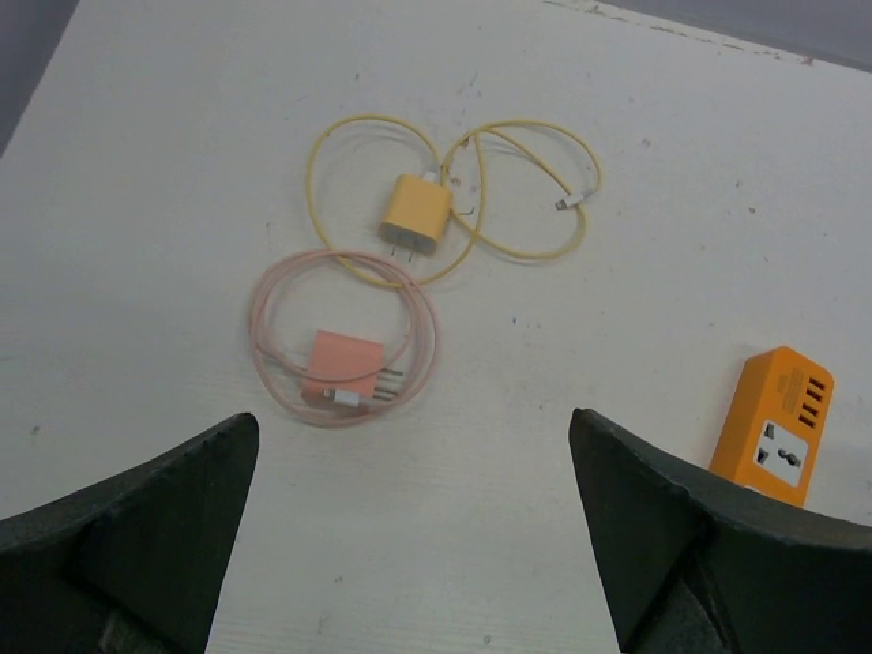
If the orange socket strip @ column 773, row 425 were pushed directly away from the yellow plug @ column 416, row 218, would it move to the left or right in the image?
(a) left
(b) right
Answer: b
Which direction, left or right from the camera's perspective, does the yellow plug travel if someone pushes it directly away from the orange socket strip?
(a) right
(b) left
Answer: b
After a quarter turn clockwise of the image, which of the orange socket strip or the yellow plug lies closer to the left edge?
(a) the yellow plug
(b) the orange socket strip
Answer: b
